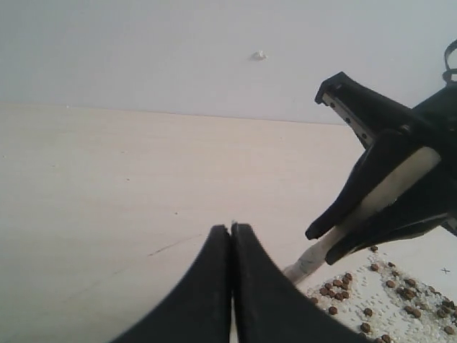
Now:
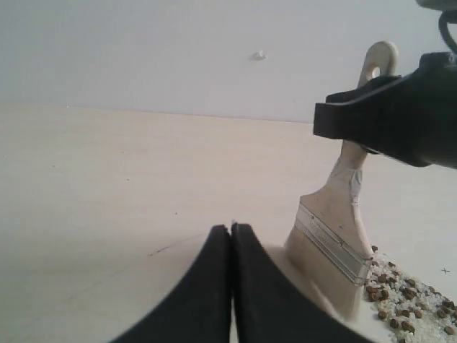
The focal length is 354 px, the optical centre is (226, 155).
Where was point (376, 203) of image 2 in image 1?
hidden
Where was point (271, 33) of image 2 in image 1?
[271, 33]
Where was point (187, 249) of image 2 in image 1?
[187, 249]
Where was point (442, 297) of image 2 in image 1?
[442, 296]
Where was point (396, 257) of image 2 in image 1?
[397, 257]
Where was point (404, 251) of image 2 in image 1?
[403, 251]
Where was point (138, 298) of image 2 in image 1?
[137, 298]
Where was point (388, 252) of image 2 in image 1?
[388, 252]
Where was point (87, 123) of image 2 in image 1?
[88, 123]
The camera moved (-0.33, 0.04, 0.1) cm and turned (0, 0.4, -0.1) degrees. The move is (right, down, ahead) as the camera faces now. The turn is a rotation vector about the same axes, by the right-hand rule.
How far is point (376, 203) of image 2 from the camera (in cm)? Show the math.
Same point in image 1: hidden, so can't triangulate
Estimated depth ≈ 50.0 cm
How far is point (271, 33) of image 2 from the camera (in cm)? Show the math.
Same point in image 1: (271, 33)
Lens distortion: small
With the camera's turn undone = (271, 33) rotated by (0, -0.4, 0.1) degrees = (269, 33)
Parallax in x = 269 - 271 = -2 px, too small to triangulate
Estimated depth ≈ 61.9 cm
